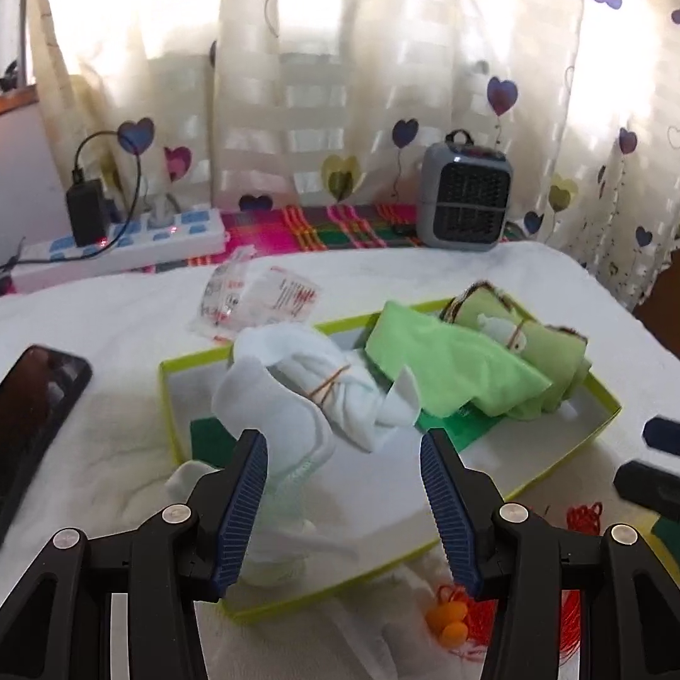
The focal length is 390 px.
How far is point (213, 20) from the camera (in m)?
0.320
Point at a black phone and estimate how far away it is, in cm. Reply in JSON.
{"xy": [26, 397], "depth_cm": 19.6}
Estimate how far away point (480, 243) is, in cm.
45.2
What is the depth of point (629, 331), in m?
0.370
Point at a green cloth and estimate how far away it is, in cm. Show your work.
Location: (460, 366)
Endpoints: (372, 329), (516, 406)
Apparent size = √((516 − 372)² + (406 − 329)²) = 163 px
Real size ≈ 10.5 cm
Depth = focal length × real size / apparent size = 390 × 10.5 / 163 = 25.1 cm
